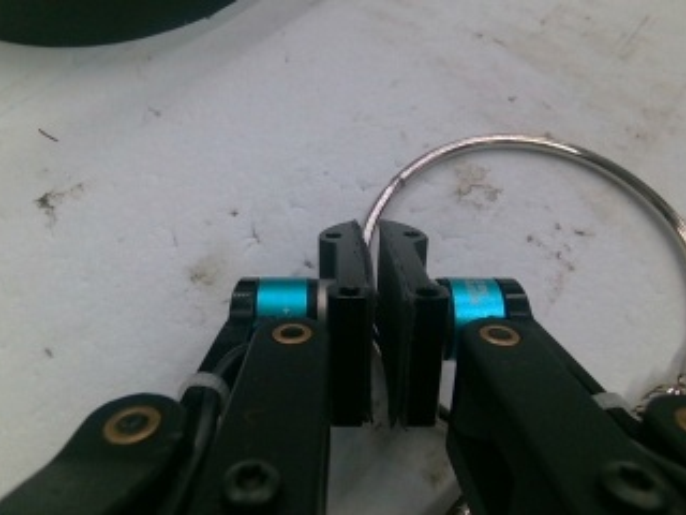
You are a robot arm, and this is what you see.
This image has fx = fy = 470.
[request] How far away from the viewer does the point at (16, 378) sit?
[reply] 10.2 cm
[request] How far away from the viewer does the point at (545, 144) sit?
[reply] 13.7 cm
[request] How far away from the viewer does the point at (427, 209) sit?
[reply] 12.7 cm
[request] How far away from the viewer does the point at (153, 368) sit?
[reply] 10.4 cm
[request] How far away from the viewer does the point at (399, 269) sit?
[reply] 8.3 cm
[request] How far away from the viewer does the point at (348, 275) sit?
[reply] 8.1 cm
[request] How far is the point at (620, 312) from where the picture was taken?
[reply] 11.4 cm
[request] how far apart the point at (399, 269) and the point at (427, 209)
[reply] 4.8 cm
